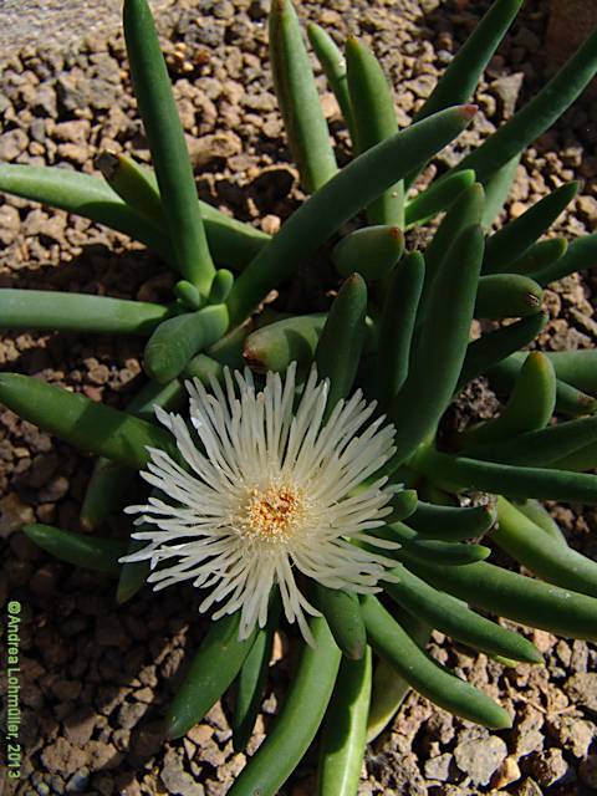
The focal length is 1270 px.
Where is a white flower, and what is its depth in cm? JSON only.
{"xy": [268, 498], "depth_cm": 18.2}
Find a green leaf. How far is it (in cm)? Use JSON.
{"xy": [340, 205], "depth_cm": 19.9}
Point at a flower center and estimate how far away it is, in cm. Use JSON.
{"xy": [273, 513], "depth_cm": 18.0}
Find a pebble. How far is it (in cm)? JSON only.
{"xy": [480, 758], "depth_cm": 21.0}
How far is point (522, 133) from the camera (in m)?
0.209
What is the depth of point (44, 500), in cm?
22.1
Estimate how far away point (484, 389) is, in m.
0.214
